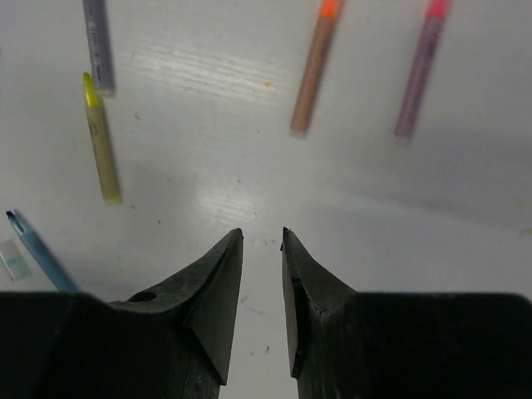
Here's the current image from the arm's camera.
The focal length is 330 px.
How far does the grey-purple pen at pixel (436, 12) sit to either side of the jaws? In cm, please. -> 10.7 cm right.
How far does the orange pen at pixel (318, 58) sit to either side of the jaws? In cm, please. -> 3.6 cm right.
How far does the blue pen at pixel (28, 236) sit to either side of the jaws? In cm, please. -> 22.0 cm left.
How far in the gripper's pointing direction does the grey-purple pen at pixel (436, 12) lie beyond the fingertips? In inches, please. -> 5.5 in.
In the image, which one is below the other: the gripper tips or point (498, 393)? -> Point (498, 393).
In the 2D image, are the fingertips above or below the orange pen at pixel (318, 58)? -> Below.
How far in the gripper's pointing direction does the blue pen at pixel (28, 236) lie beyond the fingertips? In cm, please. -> 8.1 cm.
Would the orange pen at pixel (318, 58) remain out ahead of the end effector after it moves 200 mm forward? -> No.
